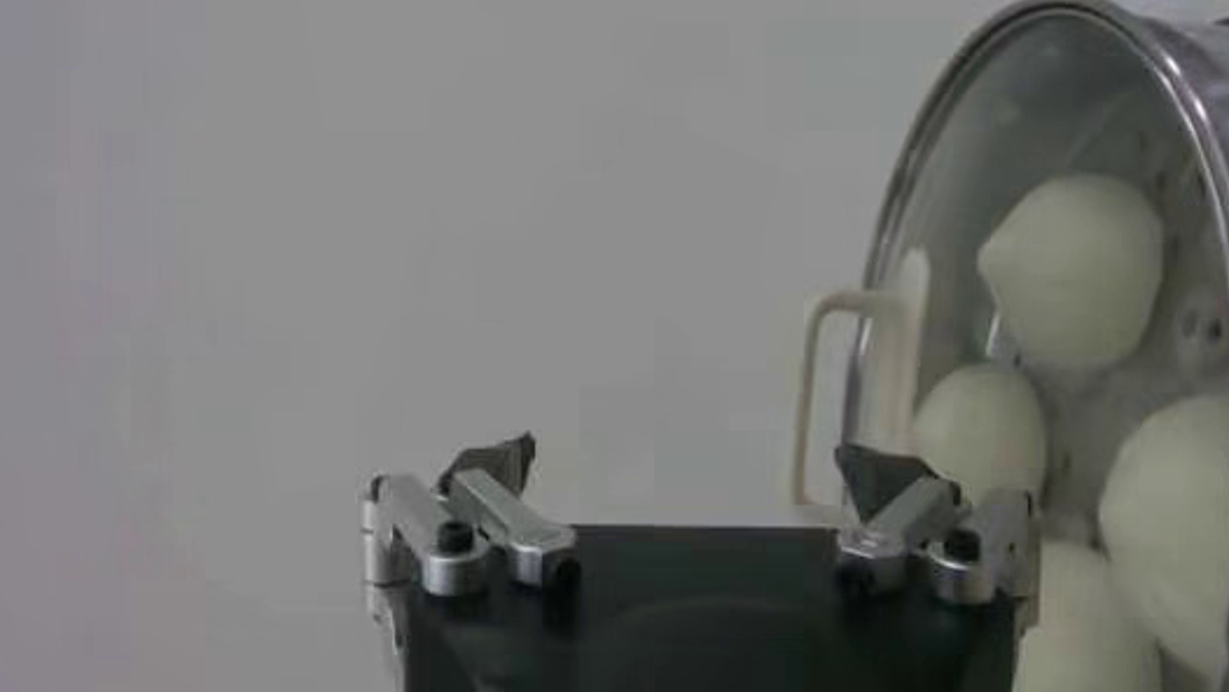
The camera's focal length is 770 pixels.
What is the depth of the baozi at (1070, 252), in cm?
31.4
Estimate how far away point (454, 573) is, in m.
0.14
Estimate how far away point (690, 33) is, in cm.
58.0
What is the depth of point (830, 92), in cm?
58.7
